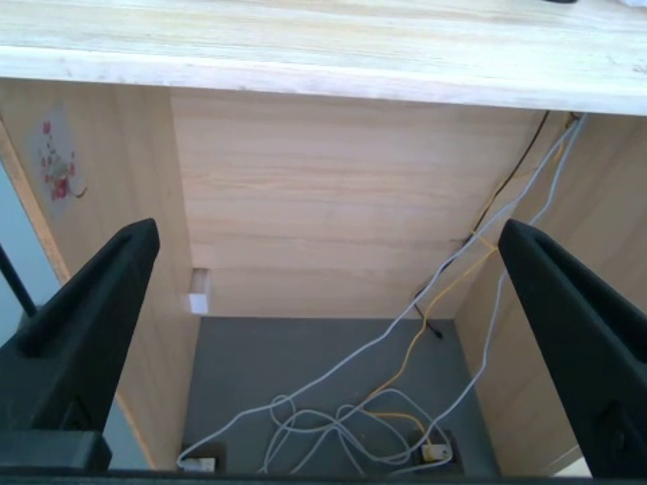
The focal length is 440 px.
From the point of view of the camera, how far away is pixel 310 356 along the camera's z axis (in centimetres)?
122.2

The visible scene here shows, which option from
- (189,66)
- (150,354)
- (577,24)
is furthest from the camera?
(150,354)

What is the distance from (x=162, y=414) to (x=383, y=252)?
2.022 ft

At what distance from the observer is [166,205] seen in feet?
2.63

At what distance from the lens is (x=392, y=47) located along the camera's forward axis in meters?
0.29

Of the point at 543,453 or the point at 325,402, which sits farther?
the point at 325,402

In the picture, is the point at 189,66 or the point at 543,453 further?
the point at 543,453

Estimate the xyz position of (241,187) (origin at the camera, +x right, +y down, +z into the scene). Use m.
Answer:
(-0.172, -0.114, 0.959)

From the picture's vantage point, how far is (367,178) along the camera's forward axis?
3.183ft

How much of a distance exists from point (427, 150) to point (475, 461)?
746 mm

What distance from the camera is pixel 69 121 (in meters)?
0.38

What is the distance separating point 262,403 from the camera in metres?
1.12

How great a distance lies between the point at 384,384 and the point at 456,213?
1.560 feet

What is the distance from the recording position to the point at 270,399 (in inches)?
44.52

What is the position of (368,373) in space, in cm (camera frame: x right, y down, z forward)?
(11.7, 34.5, 120.9)

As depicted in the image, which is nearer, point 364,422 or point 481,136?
point 481,136

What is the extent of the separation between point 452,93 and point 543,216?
2.624 ft

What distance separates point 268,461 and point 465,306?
0.65 meters

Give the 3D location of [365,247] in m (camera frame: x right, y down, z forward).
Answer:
(0.101, 0.012, 1.118)

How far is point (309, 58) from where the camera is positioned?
265 millimetres

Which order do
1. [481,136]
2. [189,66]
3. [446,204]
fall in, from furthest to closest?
[446,204] → [481,136] → [189,66]

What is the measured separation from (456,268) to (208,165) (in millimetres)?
675

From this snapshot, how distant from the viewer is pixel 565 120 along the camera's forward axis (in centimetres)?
88.2
